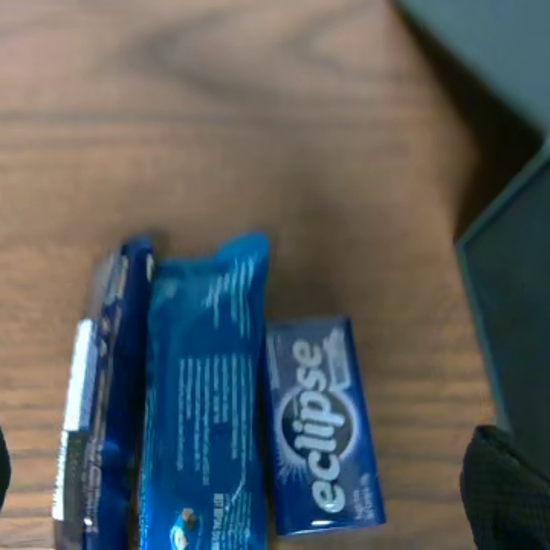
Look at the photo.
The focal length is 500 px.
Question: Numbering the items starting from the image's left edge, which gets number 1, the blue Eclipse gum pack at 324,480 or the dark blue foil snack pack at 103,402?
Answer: the dark blue foil snack pack

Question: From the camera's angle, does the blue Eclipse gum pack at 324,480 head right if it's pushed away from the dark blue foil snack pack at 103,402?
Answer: yes

